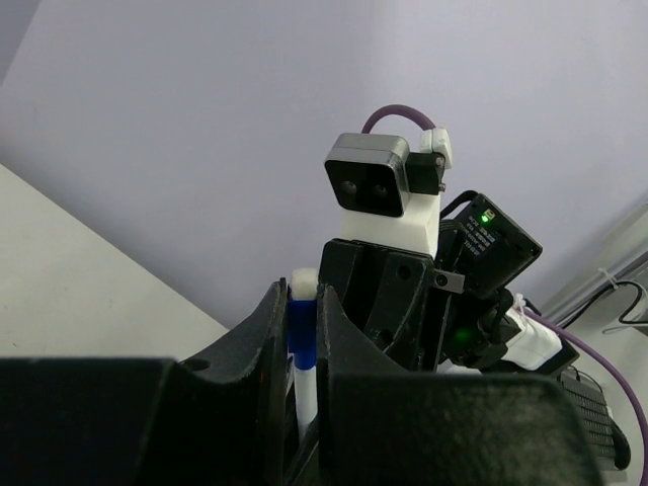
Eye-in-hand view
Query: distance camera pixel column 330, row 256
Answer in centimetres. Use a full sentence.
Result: The z-distance from the camera to pixel column 330, row 256 is 21.5 cm.
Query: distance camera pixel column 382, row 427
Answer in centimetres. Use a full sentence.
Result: The z-distance from the camera to pixel column 382, row 427 is 3.2 cm.
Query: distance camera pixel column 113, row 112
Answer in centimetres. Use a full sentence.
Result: The z-distance from the camera to pixel column 113, row 112 is 66.7 cm.
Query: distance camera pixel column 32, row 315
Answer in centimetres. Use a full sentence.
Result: The z-distance from the camera to pixel column 32, row 315 is 51.5 cm.
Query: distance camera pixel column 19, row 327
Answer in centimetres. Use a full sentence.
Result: The z-distance from the camera to pixel column 19, row 327 is 49.3 cm.
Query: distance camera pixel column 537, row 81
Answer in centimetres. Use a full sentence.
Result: The z-distance from the camera to pixel column 537, row 81 is 62.4 cm.
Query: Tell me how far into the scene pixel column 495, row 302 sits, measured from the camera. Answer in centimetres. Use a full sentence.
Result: Seen from the camera, pixel column 495, row 302 lies at a depth of 29.8 cm.
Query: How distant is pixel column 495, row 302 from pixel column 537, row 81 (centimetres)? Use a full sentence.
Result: From pixel column 537, row 81 to pixel column 495, row 302 it is 49.2 cm.
